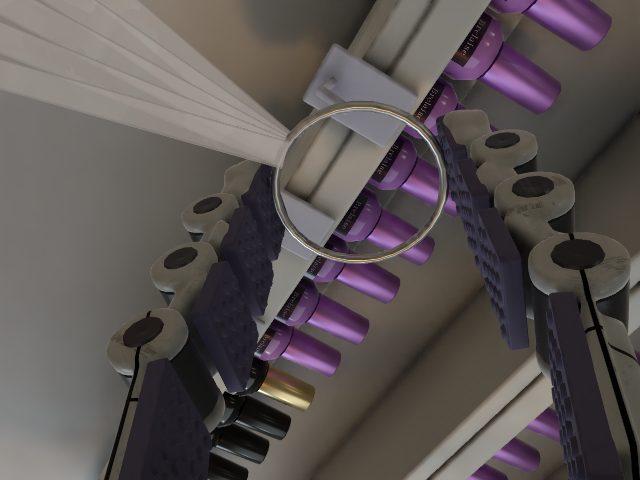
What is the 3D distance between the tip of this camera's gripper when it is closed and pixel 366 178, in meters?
0.094

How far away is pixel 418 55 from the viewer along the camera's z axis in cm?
21.5

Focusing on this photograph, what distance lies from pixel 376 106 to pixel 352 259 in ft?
0.157

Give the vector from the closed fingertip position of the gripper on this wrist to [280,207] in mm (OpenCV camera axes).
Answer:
(-22, 1, 11)

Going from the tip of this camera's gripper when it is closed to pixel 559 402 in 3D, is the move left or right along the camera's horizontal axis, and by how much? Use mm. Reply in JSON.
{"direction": "right", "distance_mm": 24}

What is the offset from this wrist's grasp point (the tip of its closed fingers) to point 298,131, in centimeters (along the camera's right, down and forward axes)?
(-1.6, -1.8, -0.2)

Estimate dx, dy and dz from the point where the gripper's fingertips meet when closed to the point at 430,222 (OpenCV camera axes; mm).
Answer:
(22, 6, 11)

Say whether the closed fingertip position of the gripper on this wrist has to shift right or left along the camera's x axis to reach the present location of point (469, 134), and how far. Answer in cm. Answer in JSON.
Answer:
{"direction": "right", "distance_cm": 2.7}

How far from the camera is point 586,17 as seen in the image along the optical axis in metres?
0.232

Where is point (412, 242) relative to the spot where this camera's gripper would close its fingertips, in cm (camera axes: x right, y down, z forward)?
(1.7, 1.1, 1.5)

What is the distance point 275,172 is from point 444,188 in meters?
0.047

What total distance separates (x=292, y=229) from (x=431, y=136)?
48mm

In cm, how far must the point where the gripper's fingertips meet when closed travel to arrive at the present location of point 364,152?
9.1

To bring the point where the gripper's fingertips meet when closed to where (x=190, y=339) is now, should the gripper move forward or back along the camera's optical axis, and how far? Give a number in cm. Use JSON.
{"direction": "back", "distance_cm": 4.5}

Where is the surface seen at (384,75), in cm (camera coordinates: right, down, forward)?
(2.5, -6.4, 21.7)

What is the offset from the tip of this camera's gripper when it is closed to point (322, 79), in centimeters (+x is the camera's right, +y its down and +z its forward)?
(-0.9, -5.3, 7.0)

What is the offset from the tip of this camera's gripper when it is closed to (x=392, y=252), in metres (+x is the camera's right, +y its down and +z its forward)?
(0.011, 0.014, 0.017)

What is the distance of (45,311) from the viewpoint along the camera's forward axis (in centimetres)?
40.1

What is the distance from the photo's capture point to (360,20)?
0.291 metres

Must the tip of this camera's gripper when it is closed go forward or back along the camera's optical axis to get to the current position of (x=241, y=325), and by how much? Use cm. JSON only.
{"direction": "back", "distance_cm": 3.0}
